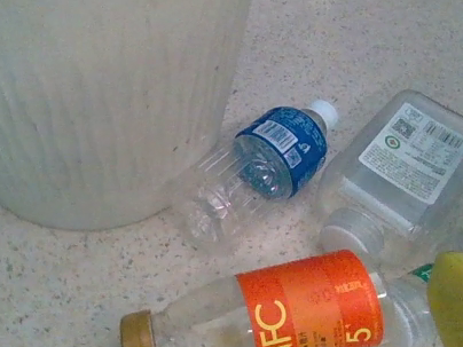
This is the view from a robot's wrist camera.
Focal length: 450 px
Must the jaws be moved left so they line up with the orange-labelled bottle seen at (293,316)? Answer: No.
Must the jaws be moved left so they line up with the bin seen at (64,87)? Answer: Yes.
Along the approach axis only, how far from the fingertips to the bin seen at (64,87)? No need to be exact. Answer in a sentence. Answer: Measured along the approach axis, the fingertips are short of the bin seen at (64,87) by 5 inches.
Given the gripper's current pointing direction, how far ahead of the fingertips is the orange-labelled bottle seen at (293,316)? No need to be exact. Answer in a sentence. Answer: The remaining forward travel before the fingers are even with the orange-labelled bottle seen at (293,316) is 4 inches.
How far above or below the gripper's pointing line is the orange-labelled bottle seen at (293,316) in the wrist camera image? No need to be exact. Answer in a sentence. Answer: Measured in the wrist cam image, the orange-labelled bottle seen at (293,316)'s vertical distance from the end effector's aim line is 6 inches down.
